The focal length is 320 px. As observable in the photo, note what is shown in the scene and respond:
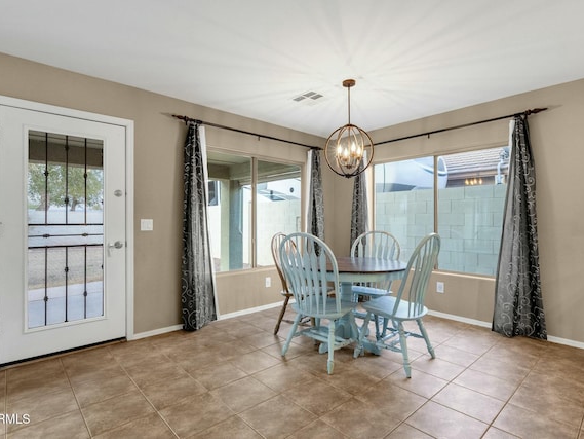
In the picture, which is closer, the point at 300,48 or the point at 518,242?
the point at 300,48

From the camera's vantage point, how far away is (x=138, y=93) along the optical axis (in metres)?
3.17

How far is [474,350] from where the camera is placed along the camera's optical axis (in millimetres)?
2914

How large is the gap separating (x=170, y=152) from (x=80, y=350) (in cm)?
205

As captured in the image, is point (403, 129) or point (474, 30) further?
point (403, 129)

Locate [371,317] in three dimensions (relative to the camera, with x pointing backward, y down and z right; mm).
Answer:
(-3082, 926, 747)

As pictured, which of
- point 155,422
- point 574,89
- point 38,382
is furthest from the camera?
point 574,89

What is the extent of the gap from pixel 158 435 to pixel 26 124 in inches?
101

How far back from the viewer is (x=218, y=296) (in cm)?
382

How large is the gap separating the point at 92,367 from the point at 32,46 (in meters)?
2.50

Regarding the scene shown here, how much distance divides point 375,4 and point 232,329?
309cm

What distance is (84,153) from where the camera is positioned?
113 inches

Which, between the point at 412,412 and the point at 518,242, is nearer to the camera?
the point at 412,412

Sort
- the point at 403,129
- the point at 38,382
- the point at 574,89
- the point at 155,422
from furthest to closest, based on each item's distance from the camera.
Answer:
the point at 403,129 → the point at 574,89 → the point at 38,382 → the point at 155,422

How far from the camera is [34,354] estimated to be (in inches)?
103

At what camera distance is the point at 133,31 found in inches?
87.7

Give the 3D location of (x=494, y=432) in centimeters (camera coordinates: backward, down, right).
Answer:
(-178, 116, 110)

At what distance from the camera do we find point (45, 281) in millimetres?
2668

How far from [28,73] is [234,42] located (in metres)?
1.74

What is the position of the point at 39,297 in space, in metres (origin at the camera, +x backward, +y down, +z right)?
(-2.64, 0.65, -2.11)

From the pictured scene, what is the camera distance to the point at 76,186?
111 inches

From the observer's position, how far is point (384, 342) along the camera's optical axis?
2808mm

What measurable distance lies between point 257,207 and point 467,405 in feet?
10.1
